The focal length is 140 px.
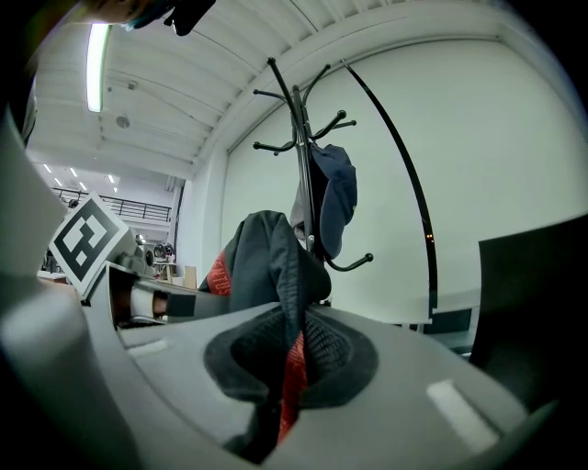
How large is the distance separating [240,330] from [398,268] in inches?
23.86

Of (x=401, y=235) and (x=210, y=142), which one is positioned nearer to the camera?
(x=401, y=235)

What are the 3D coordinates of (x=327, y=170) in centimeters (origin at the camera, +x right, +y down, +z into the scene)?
(6.0, -11.8, 24.1)

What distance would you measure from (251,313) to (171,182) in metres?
8.359

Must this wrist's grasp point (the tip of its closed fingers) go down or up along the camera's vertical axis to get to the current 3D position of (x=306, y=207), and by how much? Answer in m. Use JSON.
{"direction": "up", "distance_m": 0.110}

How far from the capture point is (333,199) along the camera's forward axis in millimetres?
230

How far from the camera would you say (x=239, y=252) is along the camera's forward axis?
11.7 centimetres

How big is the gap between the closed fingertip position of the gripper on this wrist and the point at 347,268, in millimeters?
227

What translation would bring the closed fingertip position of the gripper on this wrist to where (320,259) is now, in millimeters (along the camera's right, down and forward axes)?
(56, -3, 162)

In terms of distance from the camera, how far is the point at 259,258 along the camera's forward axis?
11.4 centimetres

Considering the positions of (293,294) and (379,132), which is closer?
(293,294)

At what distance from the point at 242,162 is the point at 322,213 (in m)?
1.533

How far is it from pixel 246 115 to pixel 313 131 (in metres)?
1.064

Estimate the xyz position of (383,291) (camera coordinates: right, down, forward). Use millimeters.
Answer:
(364, 238, 491)

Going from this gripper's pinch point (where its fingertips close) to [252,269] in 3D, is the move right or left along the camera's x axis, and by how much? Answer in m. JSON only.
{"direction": "left", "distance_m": 0.029}

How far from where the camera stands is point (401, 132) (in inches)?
19.10

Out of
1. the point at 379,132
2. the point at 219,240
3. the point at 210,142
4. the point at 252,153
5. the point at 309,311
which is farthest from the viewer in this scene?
the point at 210,142

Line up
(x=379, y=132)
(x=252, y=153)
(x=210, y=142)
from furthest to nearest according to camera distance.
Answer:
1. (x=210, y=142)
2. (x=252, y=153)
3. (x=379, y=132)

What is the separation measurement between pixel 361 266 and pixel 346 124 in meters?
0.563

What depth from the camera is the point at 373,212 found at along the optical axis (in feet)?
1.829

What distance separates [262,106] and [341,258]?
169.5 centimetres

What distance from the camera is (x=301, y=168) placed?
1.051ft

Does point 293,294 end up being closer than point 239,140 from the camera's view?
Yes

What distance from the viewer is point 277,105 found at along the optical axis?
1124 mm

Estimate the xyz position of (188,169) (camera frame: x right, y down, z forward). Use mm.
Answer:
(-2107, -1282, 2208)

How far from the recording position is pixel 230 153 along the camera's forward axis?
5.554 feet

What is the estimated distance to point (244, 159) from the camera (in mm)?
1363
